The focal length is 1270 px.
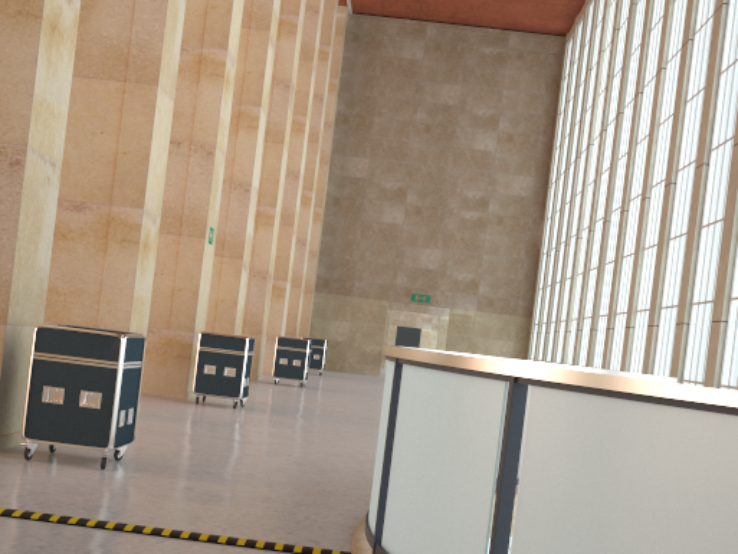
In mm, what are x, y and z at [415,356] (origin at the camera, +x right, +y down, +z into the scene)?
(336, 582, 9312)

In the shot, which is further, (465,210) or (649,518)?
(465,210)

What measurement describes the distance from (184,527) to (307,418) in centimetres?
1560

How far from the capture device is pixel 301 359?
39.9 metres

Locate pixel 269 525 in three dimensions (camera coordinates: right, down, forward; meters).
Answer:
(-0.91, 2.28, 11.52)

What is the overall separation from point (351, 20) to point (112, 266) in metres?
43.1

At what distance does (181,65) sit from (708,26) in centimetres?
1222

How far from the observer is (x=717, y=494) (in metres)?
6.39

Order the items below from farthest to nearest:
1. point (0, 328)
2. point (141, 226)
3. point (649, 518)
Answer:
1. point (141, 226)
2. point (0, 328)
3. point (649, 518)

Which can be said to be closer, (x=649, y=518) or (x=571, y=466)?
(x=649, y=518)

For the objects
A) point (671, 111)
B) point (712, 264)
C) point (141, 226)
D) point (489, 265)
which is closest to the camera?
point (141, 226)

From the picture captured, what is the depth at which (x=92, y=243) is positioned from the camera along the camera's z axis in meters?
21.3

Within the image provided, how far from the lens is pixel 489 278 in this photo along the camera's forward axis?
6176 cm

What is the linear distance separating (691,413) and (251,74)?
95.8 feet

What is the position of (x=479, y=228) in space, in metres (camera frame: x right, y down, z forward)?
(5.35, -2.34, 61.91)

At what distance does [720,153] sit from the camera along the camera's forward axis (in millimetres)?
27263

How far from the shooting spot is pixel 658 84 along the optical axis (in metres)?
35.0

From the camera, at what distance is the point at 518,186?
62.0 m

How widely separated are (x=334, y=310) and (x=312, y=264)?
8.71 ft

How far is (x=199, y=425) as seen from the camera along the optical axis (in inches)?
845

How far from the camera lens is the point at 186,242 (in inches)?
1096

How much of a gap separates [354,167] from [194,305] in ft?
115

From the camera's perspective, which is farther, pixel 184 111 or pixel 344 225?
pixel 344 225
